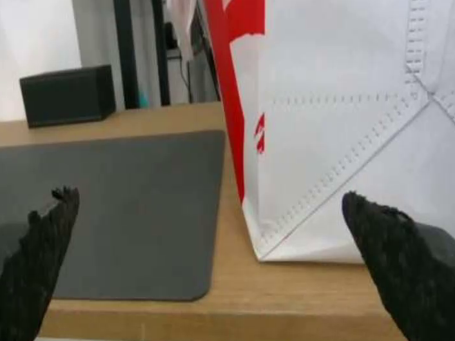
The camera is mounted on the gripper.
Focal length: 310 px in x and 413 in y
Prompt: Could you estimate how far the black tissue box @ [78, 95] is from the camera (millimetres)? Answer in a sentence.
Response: From where the picture was taken, the black tissue box @ [78, 95] is about 778 mm away.

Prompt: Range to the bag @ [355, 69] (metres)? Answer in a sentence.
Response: In this image, the depth of the bag @ [355, 69] is roughly 0.202 m.

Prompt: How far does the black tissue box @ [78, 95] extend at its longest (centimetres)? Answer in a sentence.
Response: Taking its longest dimension, the black tissue box @ [78, 95] measures about 22.7 cm.

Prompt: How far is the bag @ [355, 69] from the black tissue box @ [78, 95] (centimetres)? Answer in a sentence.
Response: In the real scene, the bag @ [355, 69] and the black tissue box @ [78, 95] are separated by 69.9 cm, point to point.

